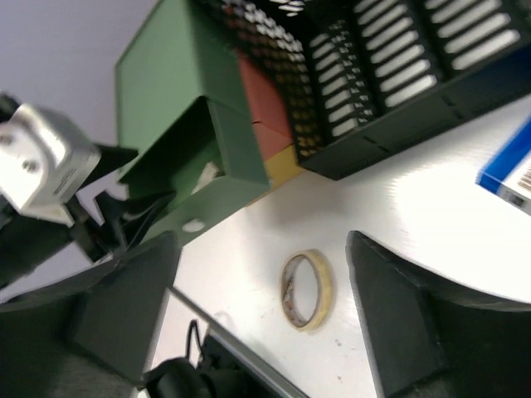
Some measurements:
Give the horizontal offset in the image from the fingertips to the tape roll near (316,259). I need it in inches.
Something like 2.5 in right.
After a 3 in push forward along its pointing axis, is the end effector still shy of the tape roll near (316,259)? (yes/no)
yes
